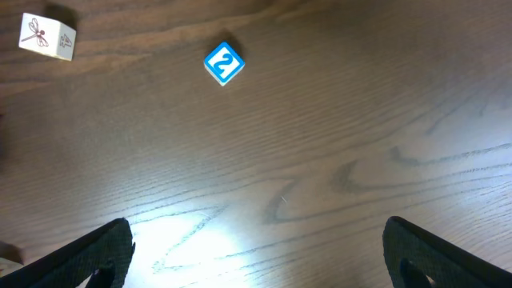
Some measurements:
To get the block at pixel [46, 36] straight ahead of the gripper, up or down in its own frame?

Up.

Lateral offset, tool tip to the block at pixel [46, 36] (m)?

0.19 m left.

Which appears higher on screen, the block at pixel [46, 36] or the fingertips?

The block at pixel [46, 36].

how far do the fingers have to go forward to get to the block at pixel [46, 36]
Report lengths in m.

0.18 m.

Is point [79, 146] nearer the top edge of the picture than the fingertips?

Yes.

